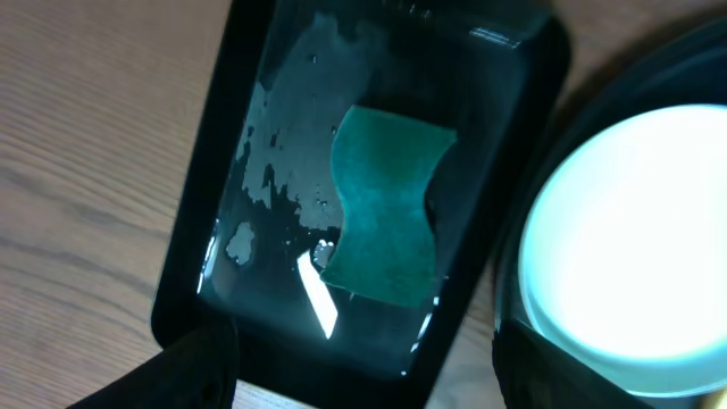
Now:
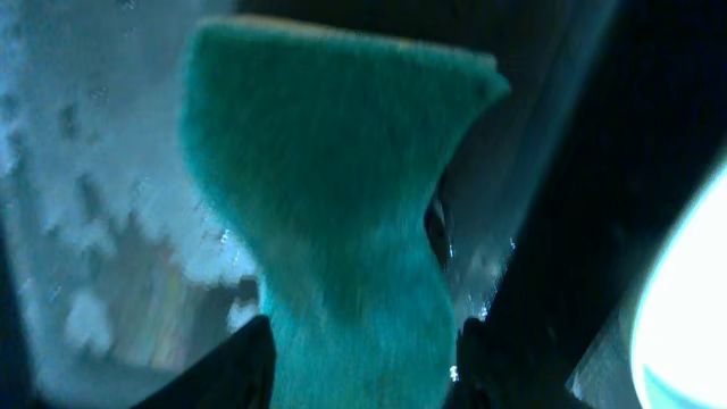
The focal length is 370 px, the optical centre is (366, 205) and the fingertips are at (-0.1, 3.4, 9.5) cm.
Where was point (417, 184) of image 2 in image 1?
[421, 176]
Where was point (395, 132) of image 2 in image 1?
[414, 153]
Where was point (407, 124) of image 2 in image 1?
[419, 150]
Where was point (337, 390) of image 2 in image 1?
[373, 273]
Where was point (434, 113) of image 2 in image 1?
[428, 150]
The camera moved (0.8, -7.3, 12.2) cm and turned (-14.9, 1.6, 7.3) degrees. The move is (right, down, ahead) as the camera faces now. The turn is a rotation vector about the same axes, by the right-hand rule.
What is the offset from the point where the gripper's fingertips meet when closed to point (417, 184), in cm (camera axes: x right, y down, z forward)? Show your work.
Match in image 1: (421, 176)
Lens distortion: small
Corrected for the turn = (421, 176) rotated by (14.9, -1.6, -7.3) degrees = (403, 69)
Parallax in y = 69 - 184 = -115 px
Pixels from centre = 69 - 205 = -136 px
Depth = (focal length * move down - pixels from centre * move ahead) / parallax = (370 * (-7.3) - (-136) * 12.2) / (-115) = (-2701 - (-1659.2)) / (-115) = -1041.8 / (-115) = 9.1 cm
Right of the camera = (x - centre x) * depth / focal length = (417 - 366) * 9.1 / 370 = 1.3 cm
Down from the camera = (y - centre y) * depth / focal length = (184 - 205) * 9.1 / 370 = -0.5 cm
From the fingertips = (right, down, depth) - fingertips = (1.3, -0.5, 9.1) - (-0.1, 3.4, 9.5) = (1.4, -3.9, -0.4) cm
Between the fingers? no
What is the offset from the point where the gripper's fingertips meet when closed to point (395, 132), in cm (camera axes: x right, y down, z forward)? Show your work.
Match in image 1: (414, 153)
Lens distortion: small
Corrected for the turn = (414, 153) rotated by (14.9, -1.6, -7.3) degrees = (393, 44)
Parallax in y = 44 - 132 = -88 px
Pixels from centre = 44 - 205 = -161 px
Depth = (focal length * move down - pixels from centre * move ahead) / parallax = (370 * (-7.3) - (-161) * 12.2) / (-88) = (-2701 - (-1964.2)) / (-88) = -736.8 / (-88) = 8.4 cm
Right of the camera = (x - centre x) * depth / focal length = (395 - 366) * 8.4 / 370 = 0.7 cm
Down from the camera = (y - centre y) * depth / focal length = (132 - 205) * 8.4 / 370 = -1.7 cm
From the fingertips = (right, down, depth) - fingertips = (0.7, -1.7, 8.4) - (-0.1, 3.4, 9.5) = (0.8, -5.1, -1.1) cm
Between the fingers? no
